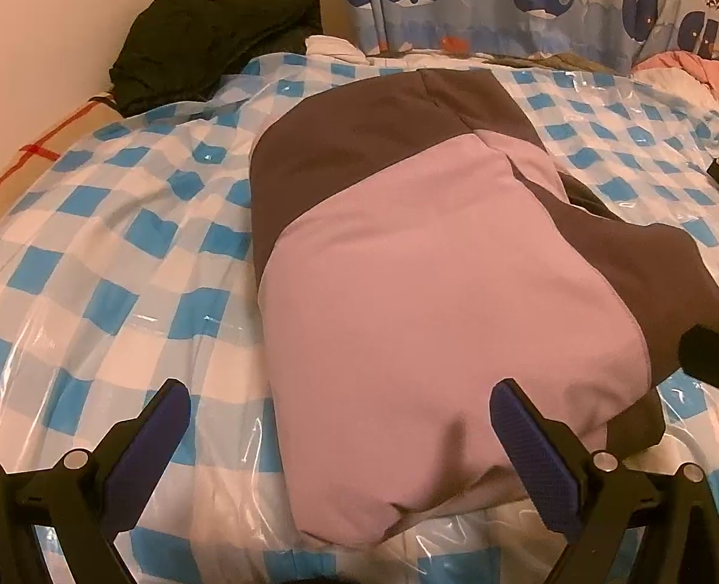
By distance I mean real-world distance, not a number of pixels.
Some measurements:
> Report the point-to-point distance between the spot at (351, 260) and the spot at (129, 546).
About 0.264 metres
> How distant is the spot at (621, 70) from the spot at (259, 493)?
About 1.429 metres
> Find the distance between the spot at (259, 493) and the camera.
About 0.224 metres
